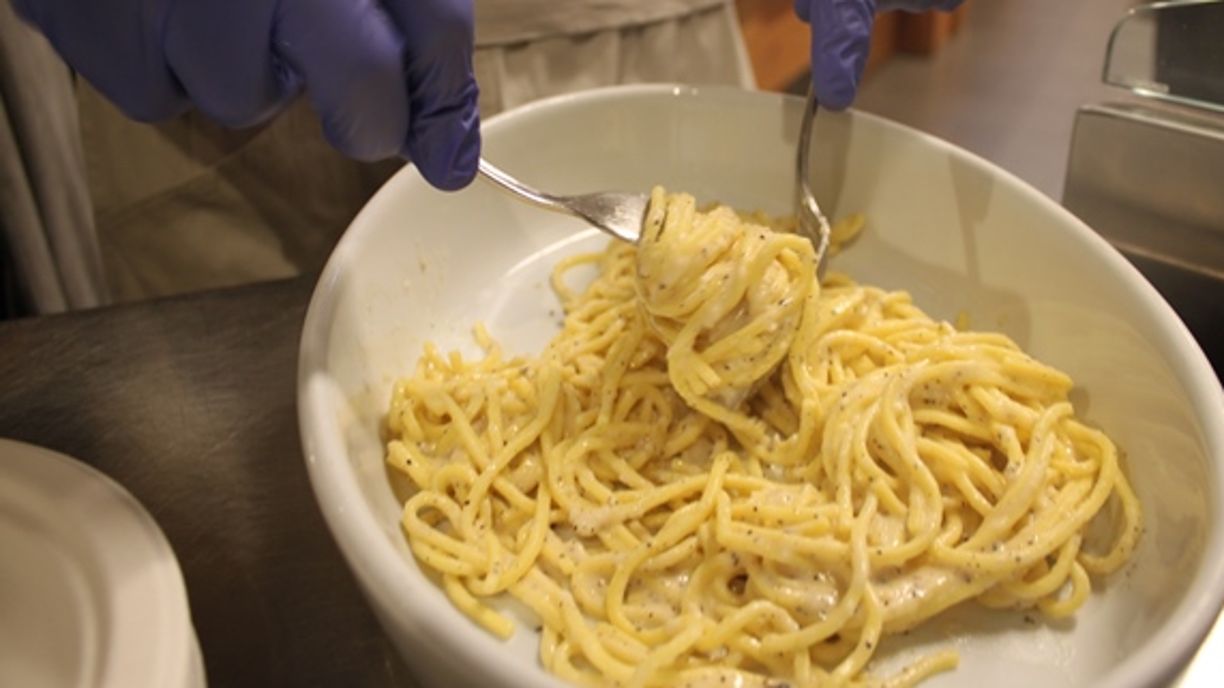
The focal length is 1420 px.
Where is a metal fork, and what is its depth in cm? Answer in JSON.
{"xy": [804, 193], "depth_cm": 66.7}
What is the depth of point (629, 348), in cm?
60.9
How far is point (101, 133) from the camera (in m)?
0.762
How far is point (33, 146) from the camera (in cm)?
81.1
